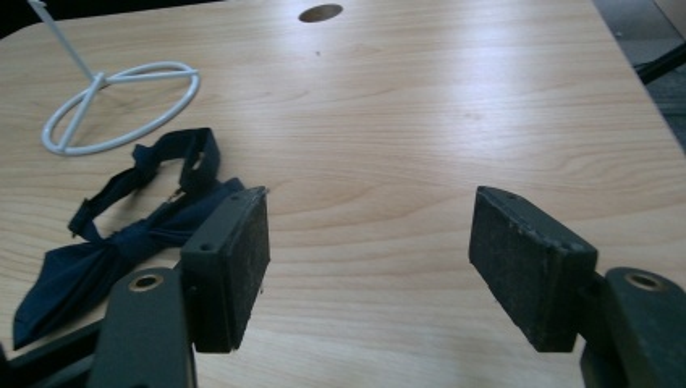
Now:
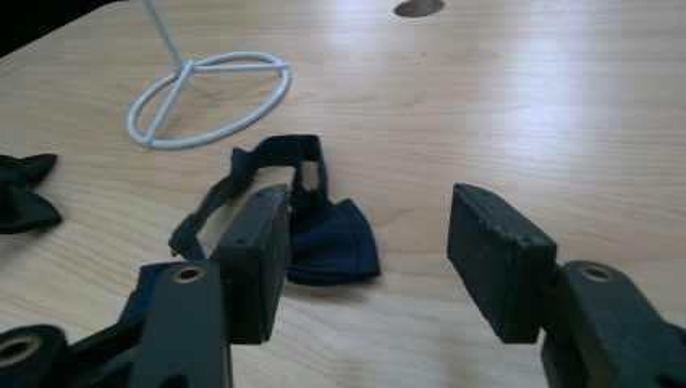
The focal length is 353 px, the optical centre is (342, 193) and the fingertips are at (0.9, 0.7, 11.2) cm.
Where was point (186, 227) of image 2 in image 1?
[83, 212]
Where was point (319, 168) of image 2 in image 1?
[207, 155]
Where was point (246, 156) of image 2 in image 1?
[146, 150]
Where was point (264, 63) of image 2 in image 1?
[176, 71]
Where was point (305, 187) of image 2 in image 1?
[194, 173]
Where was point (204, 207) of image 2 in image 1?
[101, 195]
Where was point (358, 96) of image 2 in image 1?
[257, 93]
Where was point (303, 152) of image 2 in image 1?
[200, 143]
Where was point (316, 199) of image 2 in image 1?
[203, 180]
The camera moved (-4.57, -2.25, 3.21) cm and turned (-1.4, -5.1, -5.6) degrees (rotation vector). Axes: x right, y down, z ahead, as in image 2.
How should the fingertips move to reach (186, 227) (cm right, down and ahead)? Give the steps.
Match in image 1: (83, 212)
Lens distortion: small
Corrected for the turn = (83, 212) rotated by (1.4, 5.1, 5.6) degrees = (128, 180)
Disparity in x = 128 − 186 = -58 px
Pixels from centre = 128 − 342 = -214 px
Depth = (focal length × move right − pixels from centre × move ahead) / disparity = (353 × (-4.57) − (-214) × 3.21) / (-58) = (-1613.21 − (-686.94)) / (-58) = -926.27 / (-58) = 16.0 cm
Right of the camera = (x − centre x) × depth / focal length = (186 − 342) × 16.0 / 353 = -7.1 cm
Down from the camera = (y − centre y) × depth / focal length = (227 − 193) × 16.0 / 353 = 1.5 cm
Offset = (right, down, depth) − fingertips = (-7.1, 1.5, 16.0) − (0.9, 0.7, 11.2) = (-8.0, 0.8, 4.8) cm
Between the fingers? no
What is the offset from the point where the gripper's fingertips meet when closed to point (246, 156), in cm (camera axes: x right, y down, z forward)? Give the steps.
Match in image 1: (146, 150)
Lens distortion: small
Corrected for the turn = (146, 150) rotated by (1.4, 5.1, 5.6) degrees = (190, 127)
Disparity in x = 190 − 246 = -56 px
Pixels from centre = 190 − 342 = -152 px
Depth = (focal length × move right − pixels from centre × move ahead) / disparity = (353 × (-4.57) − (-152) × 3.21) / (-56) = (-1613.21 − (-487.92)) / (-56) = -1125.29 / (-56) = 20.1 cm
Right of the camera = (x − centre x) × depth / focal length = (246 − 342) × 20.1 / 353 = -5.5 cm
Down from the camera = (y − centre y) × depth / focal length = (156 − 193) × 20.1 / 353 = -2.1 cm
Offset = (right, down, depth) − fingertips = (-5.5, -2.1, 20.1) − (0.9, 0.7, 11.2) = (-6.4, -2.8, 8.9) cm
Between the fingers? no
